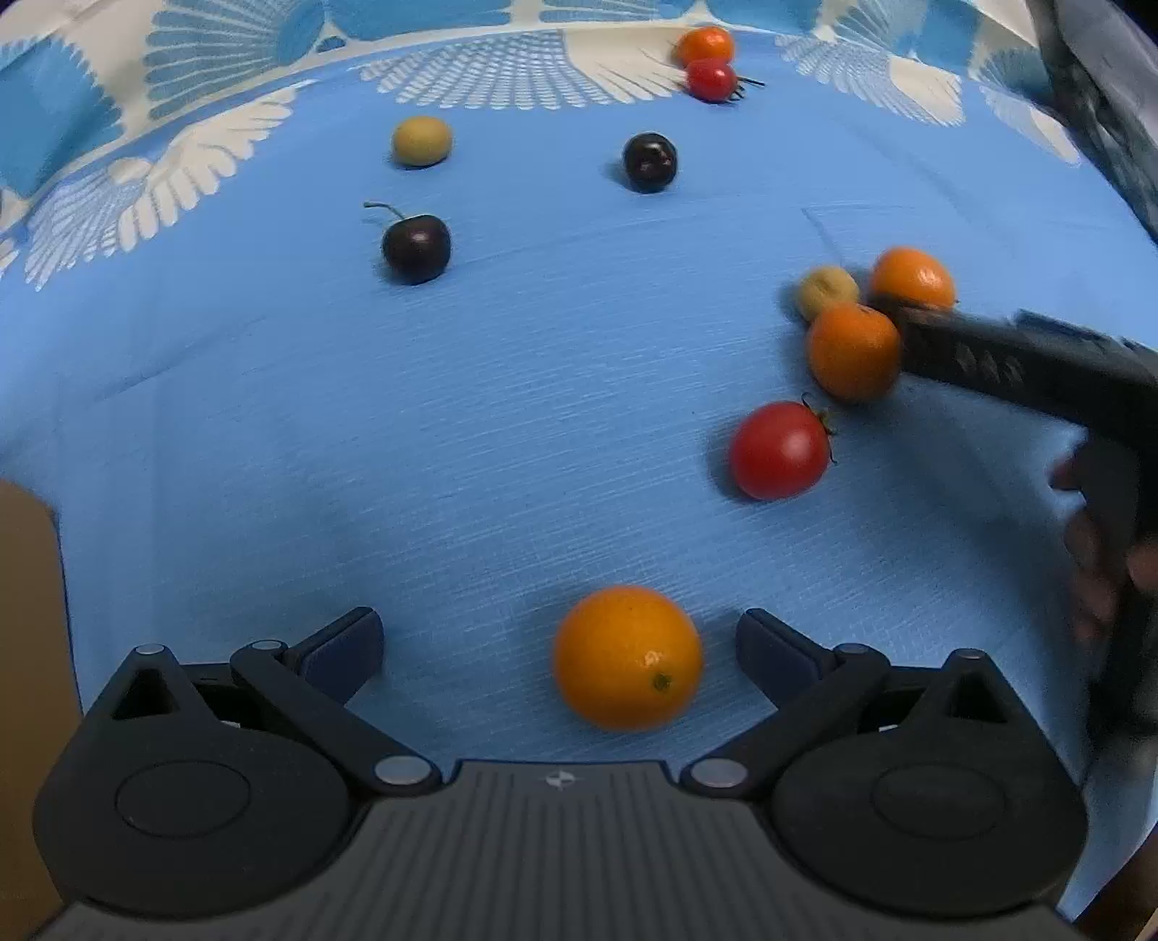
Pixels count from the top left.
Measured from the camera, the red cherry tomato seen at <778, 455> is 0.15 m away.
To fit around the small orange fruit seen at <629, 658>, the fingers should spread 0.04 m.
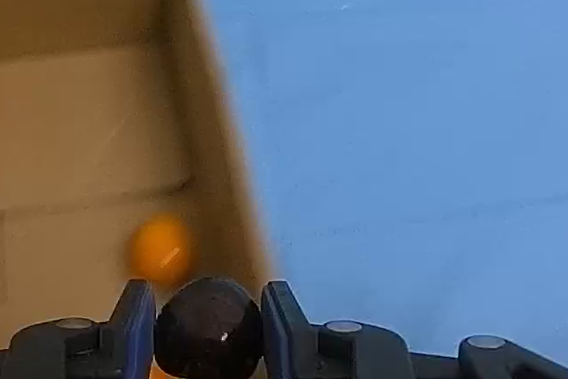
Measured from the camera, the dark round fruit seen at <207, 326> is 0.13 m away.
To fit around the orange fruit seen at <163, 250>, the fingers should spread 0.04 m.
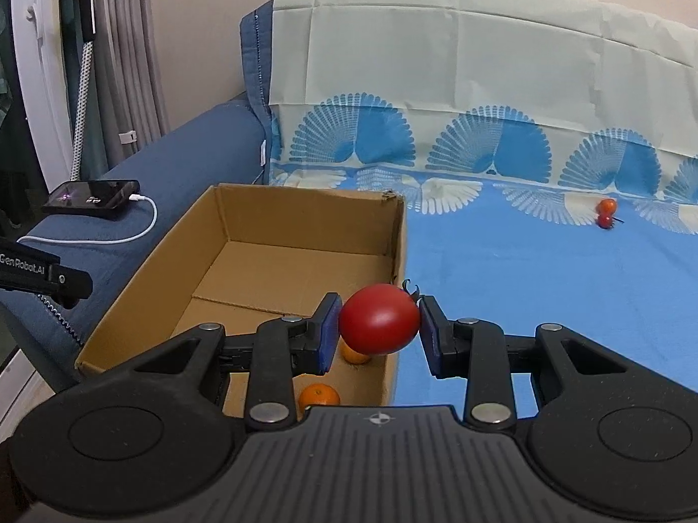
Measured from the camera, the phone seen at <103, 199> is 0.40 m away.
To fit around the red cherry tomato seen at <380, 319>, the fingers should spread 0.03 m.
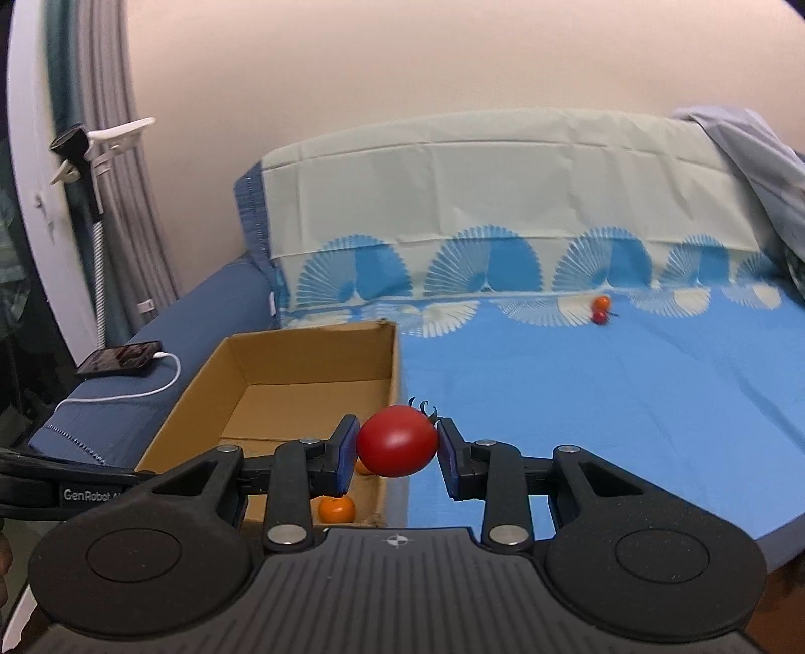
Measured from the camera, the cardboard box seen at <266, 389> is 0.61 m away.
